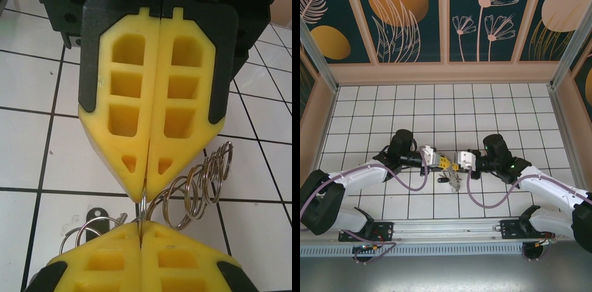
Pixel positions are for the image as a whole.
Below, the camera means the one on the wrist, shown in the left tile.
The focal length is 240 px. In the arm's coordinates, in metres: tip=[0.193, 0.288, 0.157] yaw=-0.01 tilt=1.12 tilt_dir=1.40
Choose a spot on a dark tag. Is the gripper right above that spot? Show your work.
Dark tag: pixel (97, 223)
Where the gripper would land: (90, 283)
Error right in the image ≈ 0.001 m
Error up in the image ≈ 0.052 m
Image right, in the arm's axes = (cos(yaw), sin(yaw)) = (cos(-0.01), sin(-0.01)) = (1.000, -0.010)
Image up, in the arm's axes = (-sin(yaw), cos(yaw)) = (0.010, 1.000)
Move = error right * image right + error up * image up = 0.001 * (1.000, -0.010) + 0.052 * (0.010, 1.000) = (0.002, 0.052) m
Target = tip + move = (0.193, 0.288) + (0.002, 0.052) = (0.195, 0.340) m
Length of the move = sqrt(0.002^2 + 0.052^2) = 0.052 m
Lined up (within 0.02 m)? 0.052 >= 0.02, so no
